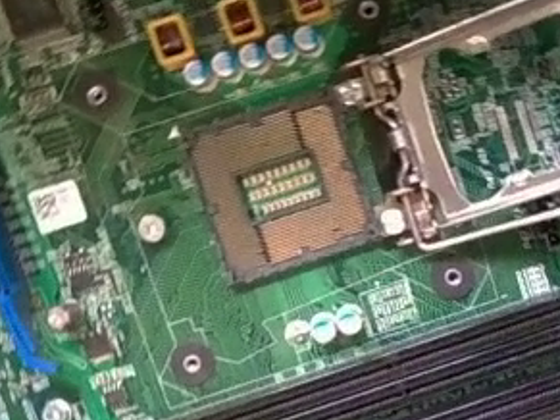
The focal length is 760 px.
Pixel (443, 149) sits 8.1 in from the camera.
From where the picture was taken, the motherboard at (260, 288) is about 8.3 in away.
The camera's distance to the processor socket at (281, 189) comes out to 8.2 in.
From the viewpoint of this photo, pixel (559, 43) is 8.0 in away.
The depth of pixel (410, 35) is 8.2 in.
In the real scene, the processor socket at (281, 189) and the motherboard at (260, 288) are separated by 1.1 in, point to point.
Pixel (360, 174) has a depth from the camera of 8.2 in.
